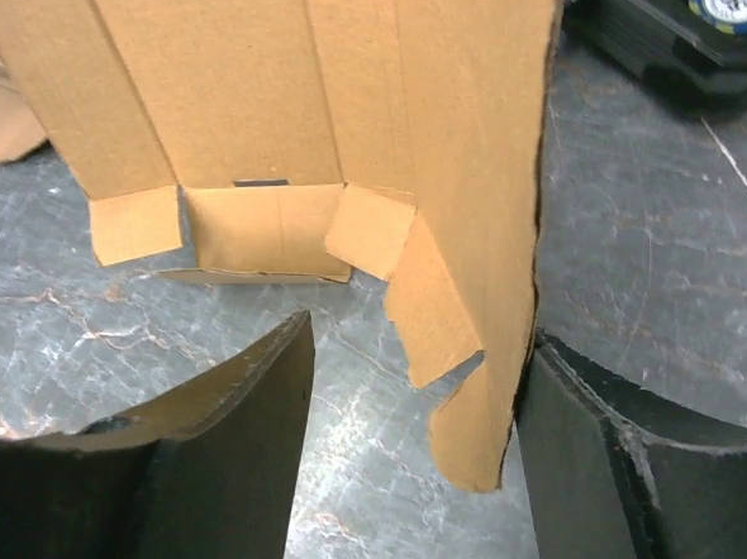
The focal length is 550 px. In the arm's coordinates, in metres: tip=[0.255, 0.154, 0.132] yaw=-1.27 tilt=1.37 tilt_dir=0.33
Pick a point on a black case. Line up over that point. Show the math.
Black case: at (707, 68)
Spot straight below the gripper: (456, 408)
Gap right in the picture ≈ 0.128 m
Gap up in the picture ≈ 0.142 m
Picture right, in the arm's axes = (cos(yaw), sin(yaw)) = (cos(-1.27), sin(-1.27)) = (0.296, -0.955)
Picture up, in the arm's axes = (-sin(yaw), cos(yaw)) = (0.955, 0.296)
Move = gap right * picture right + gap up * picture up = 0.128 * (0.296, -0.955) + 0.142 * (0.955, 0.296) = (0.173, -0.080) m
New position = tip + move = (0.255, 0.154) + (0.173, -0.080) = (0.428, 0.074) m
Distance to move = sqrt(0.173^2 + (-0.080)^2) = 0.191 m
Already lined up (within 0.02 m)? 0.191 >= 0.02, so no
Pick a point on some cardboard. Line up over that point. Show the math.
Cardboard: at (293, 96)
Spot straight below the gripper: (456, 408)
Gap right in the picture ≈ -0.062 m
Gap up in the picture ≈ 0.129 m
Picture right, in the arm's axes = (cos(yaw), sin(yaw)) = (cos(-1.27), sin(-1.27)) = (0.296, -0.955)
Picture up, in the arm's axes = (-sin(yaw), cos(yaw)) = (0.955, 0.296)
Move = gap right * picture right + gap up * picture up = -0.062 * (0.296, -0.955) + 0.129 * (0.955, 0.296) = (0.105, 0.097) m
New position = tip + move = (0.255, 0.154) + (0.105, 0.097) = (0.360, 0.251) m
Distance to move = sqrt(0.105^2 + 0.097^2) = 0.143 m
Already lined up (within 0.02 m)? 0.143 >= 0.02, so no
